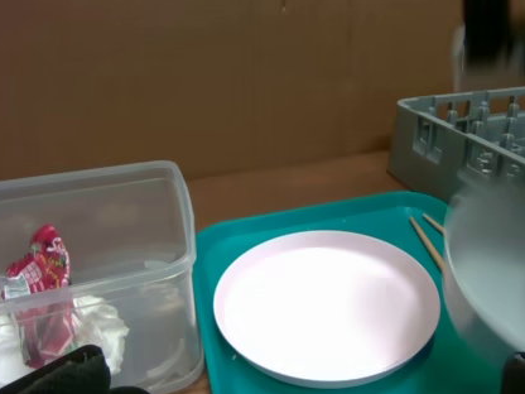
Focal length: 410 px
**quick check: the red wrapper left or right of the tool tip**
Should be left.

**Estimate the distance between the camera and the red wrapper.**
That's 0.332 metres.

